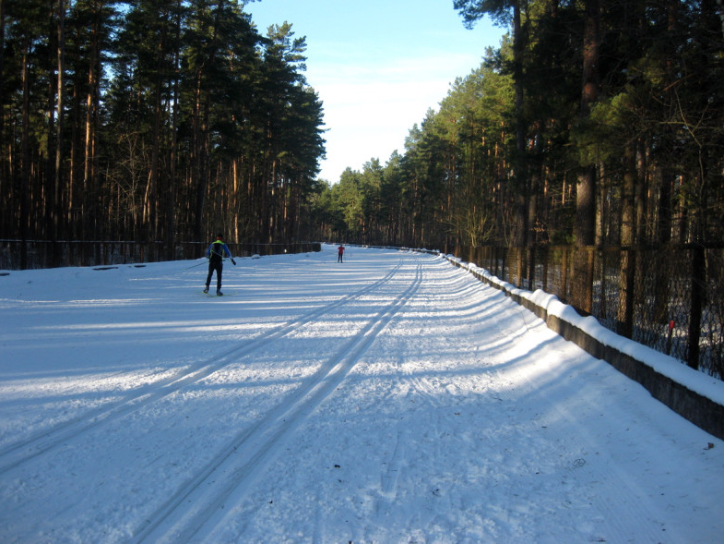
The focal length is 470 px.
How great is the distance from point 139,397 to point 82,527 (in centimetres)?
253

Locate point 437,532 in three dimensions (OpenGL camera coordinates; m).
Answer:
(0.47, -1.63, -2.94)

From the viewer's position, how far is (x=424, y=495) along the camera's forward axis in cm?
339

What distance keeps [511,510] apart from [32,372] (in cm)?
607

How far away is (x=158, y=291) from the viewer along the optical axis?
16.1m

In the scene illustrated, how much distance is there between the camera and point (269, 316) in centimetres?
1146

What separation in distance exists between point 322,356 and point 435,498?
13.9 feet

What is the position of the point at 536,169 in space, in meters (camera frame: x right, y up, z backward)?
(8.07, 4.74, -21.72)

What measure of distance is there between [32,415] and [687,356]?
668 cm

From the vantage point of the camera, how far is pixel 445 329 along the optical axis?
34.5 ft

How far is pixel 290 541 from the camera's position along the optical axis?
110 inches

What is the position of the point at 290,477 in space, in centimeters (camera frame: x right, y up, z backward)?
(-55, -156, -357)

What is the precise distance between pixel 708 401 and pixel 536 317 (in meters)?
6.06

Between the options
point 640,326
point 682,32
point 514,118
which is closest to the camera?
point 640,326

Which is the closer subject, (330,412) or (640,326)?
(330,412)

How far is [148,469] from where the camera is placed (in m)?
3.61

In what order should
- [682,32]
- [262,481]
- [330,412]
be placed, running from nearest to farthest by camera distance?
[262,481] → [330,412] → [682,32]

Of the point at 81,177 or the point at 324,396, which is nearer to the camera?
the point at 324,396

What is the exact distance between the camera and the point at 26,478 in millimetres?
3422

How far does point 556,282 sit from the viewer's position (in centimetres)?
1060

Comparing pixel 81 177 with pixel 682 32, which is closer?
pixel 682 32

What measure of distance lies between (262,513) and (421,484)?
120cm

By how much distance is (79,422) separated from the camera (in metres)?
4.50
